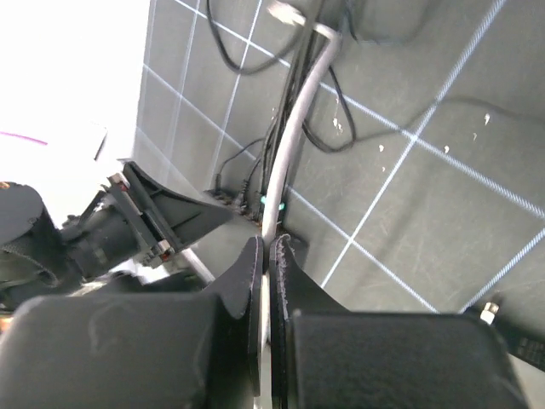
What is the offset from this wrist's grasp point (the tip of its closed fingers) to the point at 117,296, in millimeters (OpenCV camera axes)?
(-13, -8, -115)

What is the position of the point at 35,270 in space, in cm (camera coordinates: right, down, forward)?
(-17.7, 4.9, 24.5)

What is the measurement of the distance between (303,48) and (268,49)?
5.1cm

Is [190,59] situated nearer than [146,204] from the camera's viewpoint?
No

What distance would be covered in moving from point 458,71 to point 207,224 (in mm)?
264

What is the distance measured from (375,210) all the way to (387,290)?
0.07 metres

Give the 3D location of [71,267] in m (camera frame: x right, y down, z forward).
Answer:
(-0.172, 0.053, 0.281)

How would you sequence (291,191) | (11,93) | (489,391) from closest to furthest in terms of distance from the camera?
(489,391) → (291,191) → (11,93)

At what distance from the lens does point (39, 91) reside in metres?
0.49

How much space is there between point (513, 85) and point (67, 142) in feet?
2.04

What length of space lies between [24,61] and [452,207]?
1.832 feet

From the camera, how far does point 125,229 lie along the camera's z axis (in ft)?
1.02

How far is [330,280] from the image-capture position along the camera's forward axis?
34.1 centimetres

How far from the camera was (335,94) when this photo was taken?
0.30 m

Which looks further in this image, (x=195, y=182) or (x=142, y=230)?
(x=195, y=182)

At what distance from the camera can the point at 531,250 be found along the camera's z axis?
0.22m

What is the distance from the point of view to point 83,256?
0.943 ft

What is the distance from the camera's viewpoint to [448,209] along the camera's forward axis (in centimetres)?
25.2

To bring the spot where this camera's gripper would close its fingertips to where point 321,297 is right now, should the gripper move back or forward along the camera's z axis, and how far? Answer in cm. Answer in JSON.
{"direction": "back", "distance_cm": 11.5}

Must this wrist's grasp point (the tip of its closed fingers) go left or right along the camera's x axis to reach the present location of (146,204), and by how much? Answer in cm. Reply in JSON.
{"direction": "left", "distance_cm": 12.0}

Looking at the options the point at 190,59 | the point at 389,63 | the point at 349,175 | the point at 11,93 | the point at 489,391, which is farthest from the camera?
the point at 11,93

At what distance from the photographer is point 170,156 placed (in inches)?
19.84

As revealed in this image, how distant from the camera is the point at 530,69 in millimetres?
204

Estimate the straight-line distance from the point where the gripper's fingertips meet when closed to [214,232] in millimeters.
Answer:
293

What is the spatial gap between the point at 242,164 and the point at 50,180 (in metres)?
0.41

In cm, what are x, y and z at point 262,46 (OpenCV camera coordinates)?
(-1.2, -16.3, 34.4)

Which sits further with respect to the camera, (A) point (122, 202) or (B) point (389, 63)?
(A) point (122, 202)
